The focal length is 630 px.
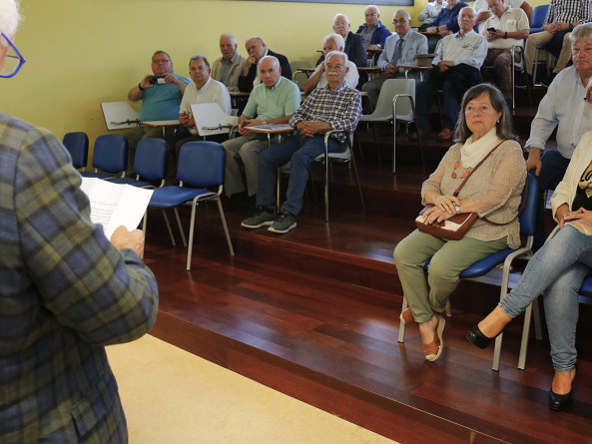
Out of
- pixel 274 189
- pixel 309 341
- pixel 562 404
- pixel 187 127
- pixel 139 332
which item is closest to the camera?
pixel 139 332

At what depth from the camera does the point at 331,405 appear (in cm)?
267

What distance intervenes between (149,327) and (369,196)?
12.6ft

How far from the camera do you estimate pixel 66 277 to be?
0.90 metres

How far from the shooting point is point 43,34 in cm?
616

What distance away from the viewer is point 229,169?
5254 millimetres

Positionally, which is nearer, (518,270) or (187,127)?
(518,270)

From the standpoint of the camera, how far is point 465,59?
5.66 metres

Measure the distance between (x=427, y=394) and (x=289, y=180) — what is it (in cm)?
285

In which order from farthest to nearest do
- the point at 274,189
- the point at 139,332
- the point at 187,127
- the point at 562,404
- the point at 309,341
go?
1. the point at 187,127
2. the point at 274,189
3. the point at 309,341
4. the point at 562,404
5. the point at 139,332

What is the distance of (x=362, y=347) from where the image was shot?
2.95 m

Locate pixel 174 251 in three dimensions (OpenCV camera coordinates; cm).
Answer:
(-90, 22, 480)

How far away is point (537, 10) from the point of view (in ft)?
24.2

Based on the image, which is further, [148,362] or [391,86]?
[391,86]

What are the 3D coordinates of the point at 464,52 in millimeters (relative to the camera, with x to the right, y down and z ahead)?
(1572, -1582, 5763)

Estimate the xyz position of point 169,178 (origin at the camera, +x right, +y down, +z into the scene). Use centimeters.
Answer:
(-117, -41, 595)

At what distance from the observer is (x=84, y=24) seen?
6.39m

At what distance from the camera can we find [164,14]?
270 inches

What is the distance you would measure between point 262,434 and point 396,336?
88 cm

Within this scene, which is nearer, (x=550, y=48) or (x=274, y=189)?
(x=274, y=189)

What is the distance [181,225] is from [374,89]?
2753 mm

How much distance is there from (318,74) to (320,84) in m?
0.39

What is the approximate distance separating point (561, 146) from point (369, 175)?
78.0 inches
